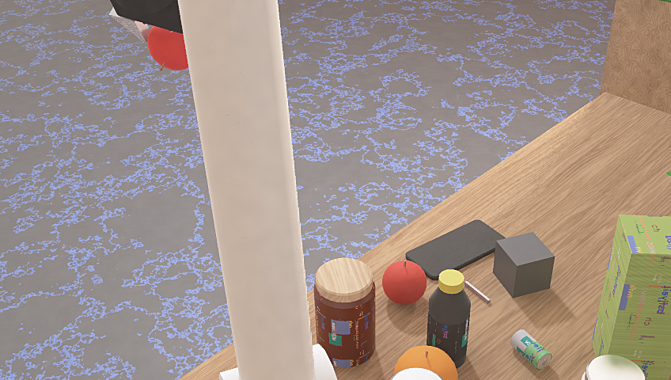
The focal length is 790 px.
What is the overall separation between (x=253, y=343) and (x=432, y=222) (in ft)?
2.025

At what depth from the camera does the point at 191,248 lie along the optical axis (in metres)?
2.299

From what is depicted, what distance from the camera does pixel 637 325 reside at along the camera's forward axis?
92.4 cm

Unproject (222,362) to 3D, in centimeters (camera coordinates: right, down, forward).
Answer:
(-14.7, 22.4, 103.1)

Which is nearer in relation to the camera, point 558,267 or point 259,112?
point 259,112

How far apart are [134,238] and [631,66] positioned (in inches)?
58.08

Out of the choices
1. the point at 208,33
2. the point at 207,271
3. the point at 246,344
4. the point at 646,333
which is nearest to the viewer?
the point at 208,33

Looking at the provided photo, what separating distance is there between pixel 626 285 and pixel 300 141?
6.443 ft

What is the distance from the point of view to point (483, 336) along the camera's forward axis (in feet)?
3.461

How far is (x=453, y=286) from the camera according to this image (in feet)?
3.092

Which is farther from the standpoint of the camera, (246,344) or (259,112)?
(246,344)

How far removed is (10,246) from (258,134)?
196.5cm

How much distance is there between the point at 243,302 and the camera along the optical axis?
677 millimetres

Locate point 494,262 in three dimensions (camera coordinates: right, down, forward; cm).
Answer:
(23.1, 10.5, 114.9)

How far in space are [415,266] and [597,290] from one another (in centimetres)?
26.5

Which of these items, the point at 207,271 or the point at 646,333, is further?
the point at 207,271

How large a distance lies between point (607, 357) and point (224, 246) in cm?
46.3

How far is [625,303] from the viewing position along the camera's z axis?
2.975ft

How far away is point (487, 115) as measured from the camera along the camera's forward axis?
114.05 inches

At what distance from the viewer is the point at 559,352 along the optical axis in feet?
3.371

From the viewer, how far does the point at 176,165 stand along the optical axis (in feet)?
8.770

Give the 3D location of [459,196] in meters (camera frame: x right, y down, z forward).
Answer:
(0.207, 0.011, 1.323)

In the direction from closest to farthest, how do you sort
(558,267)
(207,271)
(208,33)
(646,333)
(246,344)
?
(208,33) → (246,344) → (646,333) → (558,267) → (207,271)
